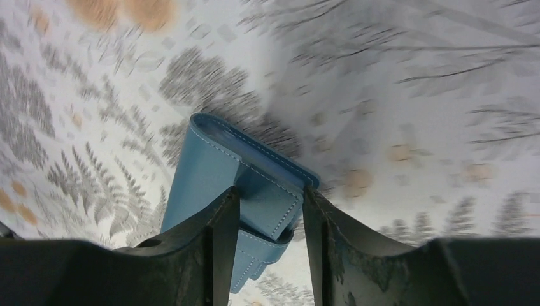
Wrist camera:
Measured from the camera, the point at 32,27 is 0.178 m away.
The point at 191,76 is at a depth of 0.150 m.
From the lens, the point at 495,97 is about 0.104 m away.
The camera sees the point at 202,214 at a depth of 0.100 m.
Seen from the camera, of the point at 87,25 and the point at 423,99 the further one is the point at 87,25.
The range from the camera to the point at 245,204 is 0.148 m.
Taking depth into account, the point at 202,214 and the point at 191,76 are 0.084 m apart.
